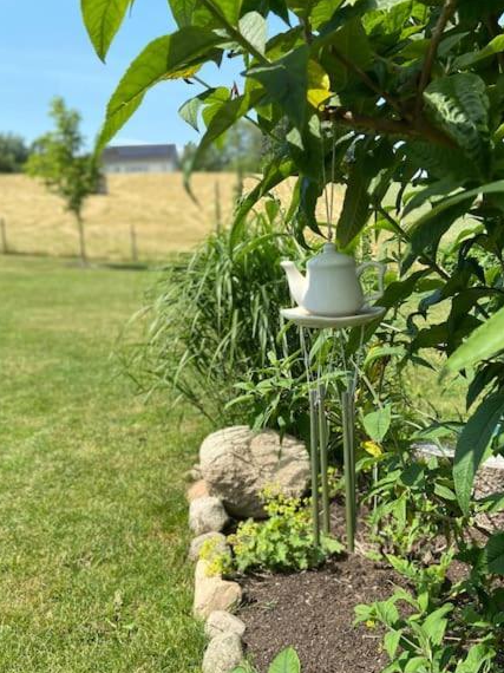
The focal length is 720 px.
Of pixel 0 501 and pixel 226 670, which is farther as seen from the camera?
pixel 0 501

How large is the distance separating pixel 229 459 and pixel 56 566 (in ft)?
2.42

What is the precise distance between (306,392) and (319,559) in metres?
0.55

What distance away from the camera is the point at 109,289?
12.6m

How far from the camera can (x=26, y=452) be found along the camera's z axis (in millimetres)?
3861

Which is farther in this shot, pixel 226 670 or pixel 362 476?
pixel 362 476

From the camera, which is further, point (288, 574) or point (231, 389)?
point (231, 389)

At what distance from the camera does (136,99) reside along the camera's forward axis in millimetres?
702

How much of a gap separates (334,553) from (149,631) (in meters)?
0.65

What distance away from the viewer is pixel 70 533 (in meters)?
2.89

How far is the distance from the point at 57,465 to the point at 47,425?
2.54 feet

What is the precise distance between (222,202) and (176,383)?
1.99 meters

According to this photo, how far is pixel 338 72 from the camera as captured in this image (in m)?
0.78

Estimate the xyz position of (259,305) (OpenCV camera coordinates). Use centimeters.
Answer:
(3, -13, 307)

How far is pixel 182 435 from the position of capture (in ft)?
13.4

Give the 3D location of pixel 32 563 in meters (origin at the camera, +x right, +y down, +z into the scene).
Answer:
(-0.81, 0.84, 2.66)

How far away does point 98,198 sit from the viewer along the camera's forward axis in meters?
28.5

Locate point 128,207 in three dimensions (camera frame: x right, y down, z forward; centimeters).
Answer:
(-466, -487, 2696)

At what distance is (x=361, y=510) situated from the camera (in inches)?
107

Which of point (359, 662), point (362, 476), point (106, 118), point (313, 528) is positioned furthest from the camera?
point (362, 476)

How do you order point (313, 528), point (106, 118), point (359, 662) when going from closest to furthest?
point (106, 118) → point (359, 662) → point (313, 528)

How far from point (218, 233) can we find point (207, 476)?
4.22 ft

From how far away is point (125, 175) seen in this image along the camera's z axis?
31105 mm
